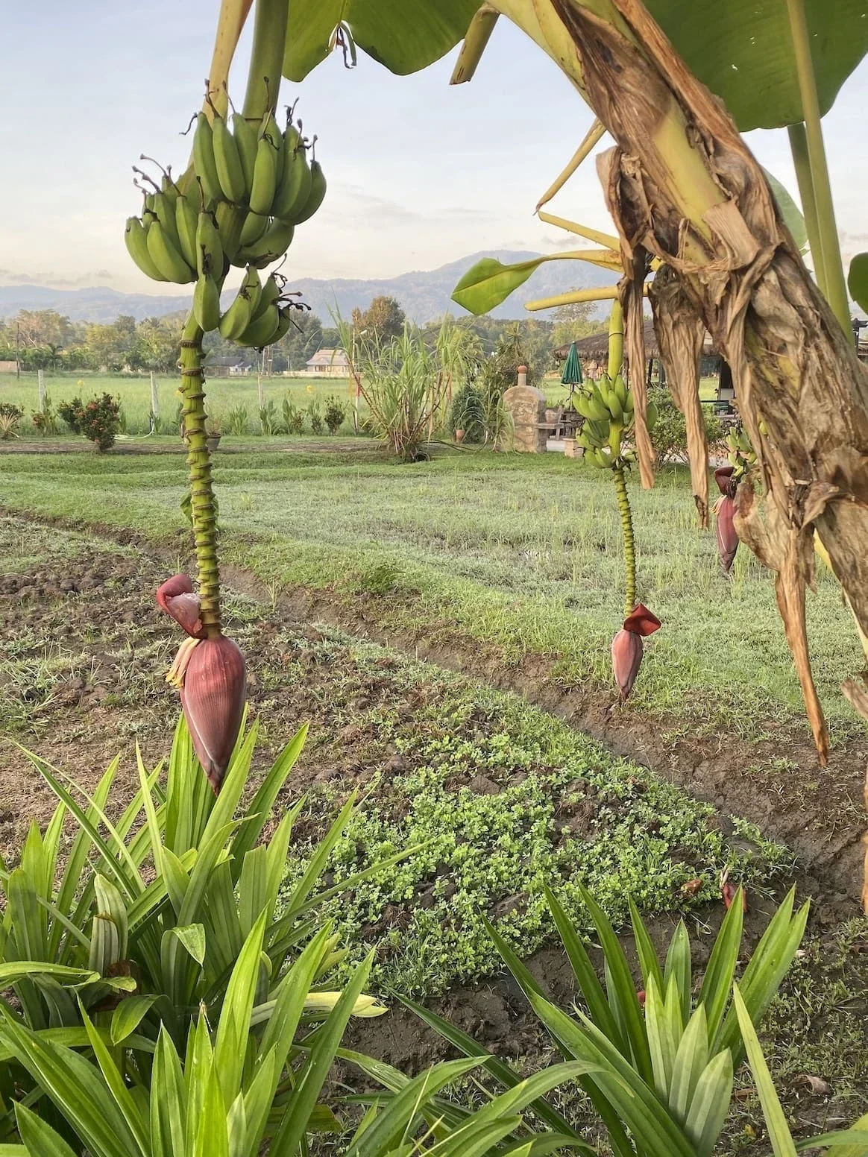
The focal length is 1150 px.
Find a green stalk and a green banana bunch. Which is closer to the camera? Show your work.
Green stalk: pixel (199, 475), depth ~ 154.4 cm
Green banana bunch: pixel (241, 307), depth ~ 176.9 cm
Depths: 154.4 < 176.9
Closer to the camera: green stalk
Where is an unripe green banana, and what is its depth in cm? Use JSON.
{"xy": [206, 159], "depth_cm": 179.4}
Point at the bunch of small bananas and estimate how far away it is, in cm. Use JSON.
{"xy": [232, 221], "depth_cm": 184.2}
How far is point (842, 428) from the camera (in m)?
1.714
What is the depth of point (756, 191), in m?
1.717
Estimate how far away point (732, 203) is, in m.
1.719
